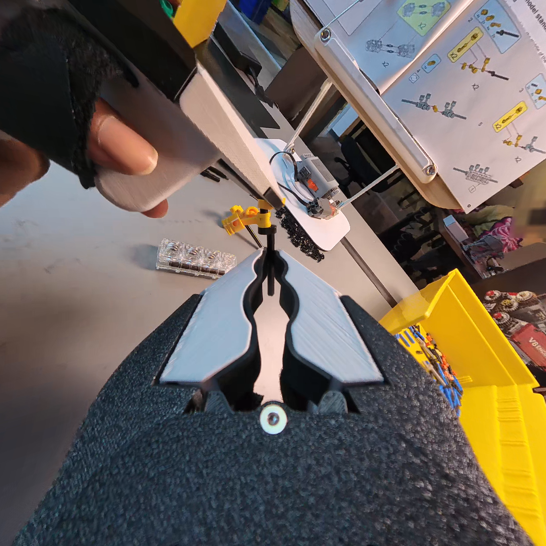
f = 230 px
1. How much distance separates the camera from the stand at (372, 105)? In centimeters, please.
Approximately 26.0 centimeters.
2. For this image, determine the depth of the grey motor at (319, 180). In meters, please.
0.382 meters from the camera.
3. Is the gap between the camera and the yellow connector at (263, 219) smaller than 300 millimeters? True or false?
True
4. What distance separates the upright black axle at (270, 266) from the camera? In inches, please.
About 5.3 inches from the camera.
